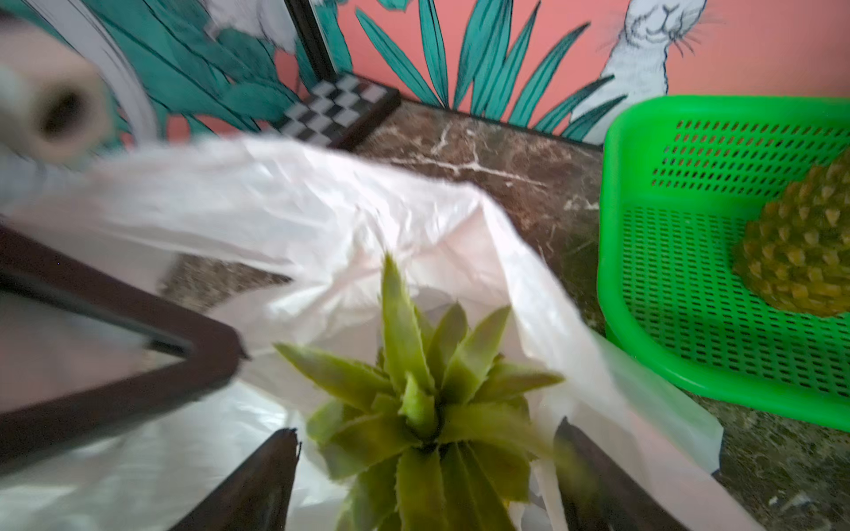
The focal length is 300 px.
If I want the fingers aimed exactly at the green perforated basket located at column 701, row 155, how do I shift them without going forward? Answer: Right 28.9 cm, up 5.1 cm
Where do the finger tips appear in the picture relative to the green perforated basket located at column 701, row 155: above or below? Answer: Below
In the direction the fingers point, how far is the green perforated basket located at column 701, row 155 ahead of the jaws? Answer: Approx. 26.8 cm
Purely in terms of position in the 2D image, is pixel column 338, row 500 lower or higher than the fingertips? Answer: Lower
